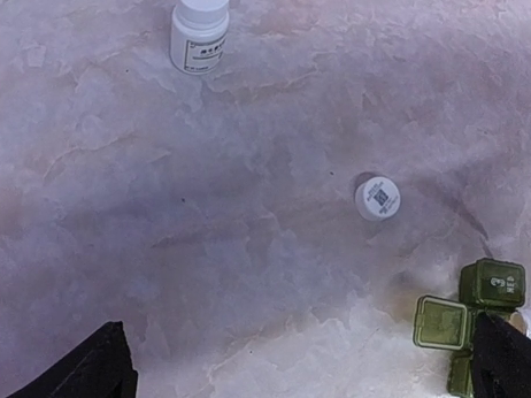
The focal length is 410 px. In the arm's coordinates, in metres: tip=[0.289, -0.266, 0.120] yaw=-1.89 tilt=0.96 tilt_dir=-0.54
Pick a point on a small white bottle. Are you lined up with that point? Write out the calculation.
Small white bottle: pixel (199, 27)
Going straight down, the gripper lands at: (235, 340)
Gap right in the image ≈ -0.035 m
Gap up in the image ≈ 0.157 m
Image right, in the arm's axes = (cos(yaw), sin(yaw)) = (cos(-1.89), sin(-1.89)) = (-0.314, -0.949)
Image up, in the arm's axes = (-sin(yaw), cos(yaw)) = (0.949, -0.314)
Move = gap right · image right + gap up · image up = -0.035 · (-0.314, -0.949) + 0.157 · (0.949, -0.314) = (0.160, -0.016) m
Target = tip + move = (0.289, -0.266) + (0.160, -0.016) = (0.449, -0.282) m
Distance to move = √(0.160² + (-0.016)²) = 0.161 m
Lined up (within 0.02 m)? 0.161 ≥ 0.02, so no
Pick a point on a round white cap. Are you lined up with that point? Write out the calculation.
Round white cap: pixel (378, 196)
Going straight down, the gripper lands at: (235, 340)
Gap right in the image ≈ 0.081 m
Gap up in the image ≈ 0.081 m
Image right, in the arm's axes = (cos(yaw), sin(yaw)) = (cos(-1.89), sin(-1.89)) = (-0.314, -0.949)
Image up, in the arm's axes = (-sin(yaw), cos(yaw)) = (0.949, -0.314)
Move = gap right · image right + gap up · image up = 0.081 · (-0.314, -0.949) + 0.081 · (0.949, -0.314) = (0.051, -0.102) m
Target = tip + move = (0.289, -0.266) + (0.051, -0.102) = (0.340, -0.368) m
Distance to move = √(0.051² + (-0.102)²) = 0.114 m
Lined up (within 0.02 m)? 0.114 ≥ 0.02, so no
